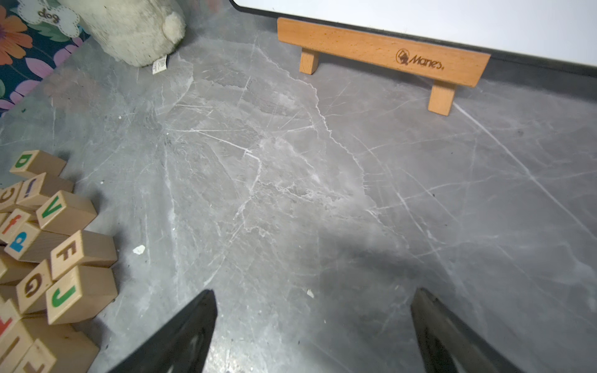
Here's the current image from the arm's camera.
How far do the arm's fingertips sit from the whiteboard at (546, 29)? Looks like 0.212 meters.
How far must the arm move sideways so the gripper is aligned with the wooden stand at (455, 66)? Something like 0.106 meters to the right.
Robot self-check: advance 0.73 meters in gripper direction; still short of the plush toy at (137, 29)? True or false? false
wrist camera vertical offset from the gripper axis to the plush toy at (137, 29) A correction of 0.137 meters up.
